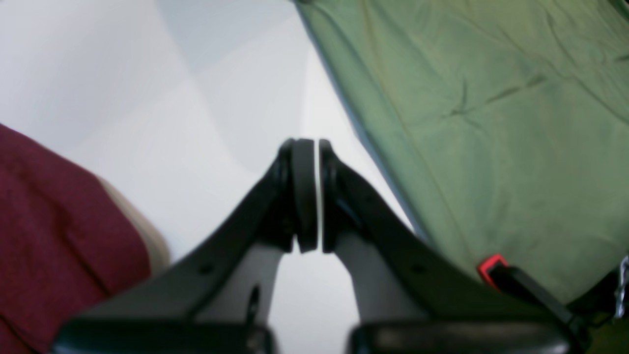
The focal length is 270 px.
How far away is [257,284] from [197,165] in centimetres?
20.5

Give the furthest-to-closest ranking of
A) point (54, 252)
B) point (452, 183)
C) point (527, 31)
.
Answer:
point (527, 31), point (452, 183), point (54, 252)

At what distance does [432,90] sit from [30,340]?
1.441 ft

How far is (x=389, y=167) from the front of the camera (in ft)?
0.914

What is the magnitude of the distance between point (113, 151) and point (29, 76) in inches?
5.04

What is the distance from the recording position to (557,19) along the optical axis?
44.8 cm

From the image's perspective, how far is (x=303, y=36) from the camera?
1.153 ft

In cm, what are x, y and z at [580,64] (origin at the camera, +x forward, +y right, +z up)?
(41.3, 41.4, 17.5)

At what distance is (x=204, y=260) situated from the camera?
61 mm

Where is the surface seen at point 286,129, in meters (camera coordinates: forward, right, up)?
(0.285, -0.030, 0.051)

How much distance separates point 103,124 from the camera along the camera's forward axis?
0.839ft

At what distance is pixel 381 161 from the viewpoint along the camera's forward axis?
28.3 cm

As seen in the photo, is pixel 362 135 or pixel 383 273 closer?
pixel 383 273

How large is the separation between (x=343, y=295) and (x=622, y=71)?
1.919ft

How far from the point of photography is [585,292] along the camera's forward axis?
269mm

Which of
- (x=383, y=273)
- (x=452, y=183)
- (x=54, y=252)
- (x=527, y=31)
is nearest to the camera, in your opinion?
(x=383, y=273)

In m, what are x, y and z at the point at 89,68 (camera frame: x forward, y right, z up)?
(0.279, -0.236, 0.114)

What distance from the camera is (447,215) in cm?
26.6

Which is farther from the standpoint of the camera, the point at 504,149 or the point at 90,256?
the point at 504,149

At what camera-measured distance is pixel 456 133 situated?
1.029 feet

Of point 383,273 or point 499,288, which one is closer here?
point 383,273

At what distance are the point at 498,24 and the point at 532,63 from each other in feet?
0.268

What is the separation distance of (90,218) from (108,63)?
17.3 centimetres
